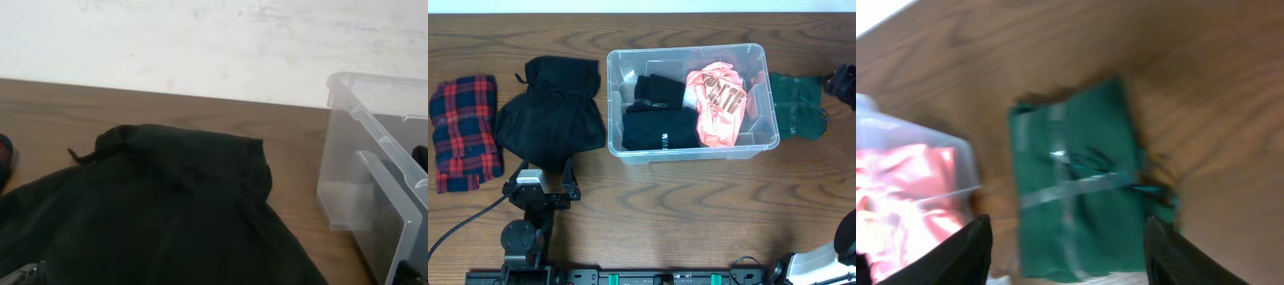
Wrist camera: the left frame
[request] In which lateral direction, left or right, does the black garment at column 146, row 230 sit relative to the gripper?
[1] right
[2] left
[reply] 2
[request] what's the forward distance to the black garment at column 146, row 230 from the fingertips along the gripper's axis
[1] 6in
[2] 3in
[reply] 1
